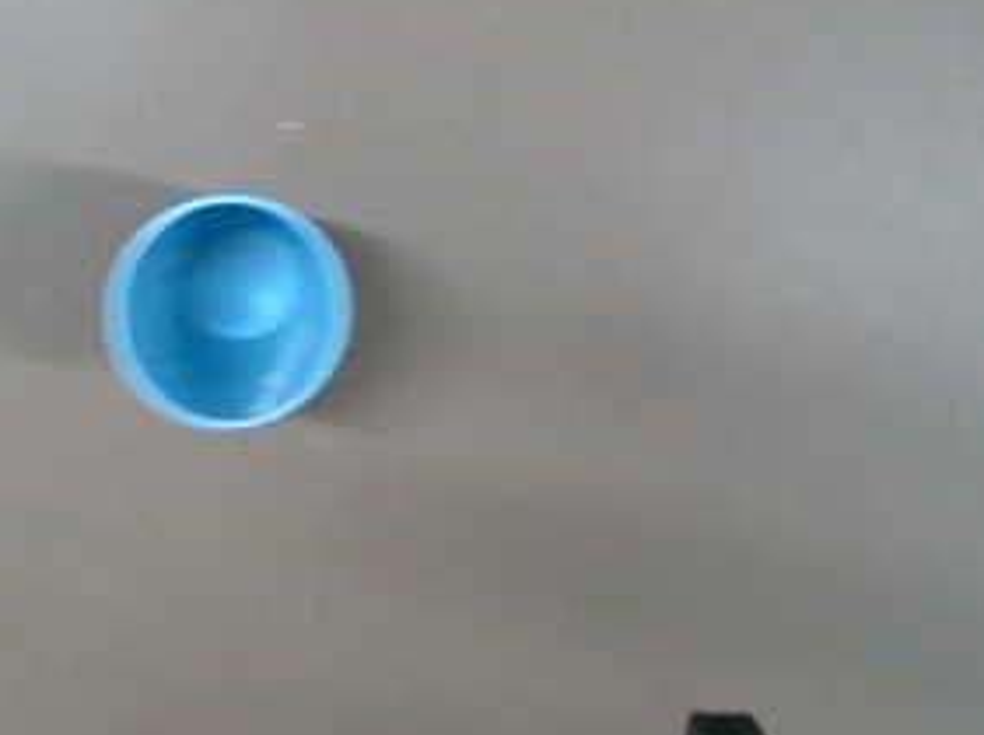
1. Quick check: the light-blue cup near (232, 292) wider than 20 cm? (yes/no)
no
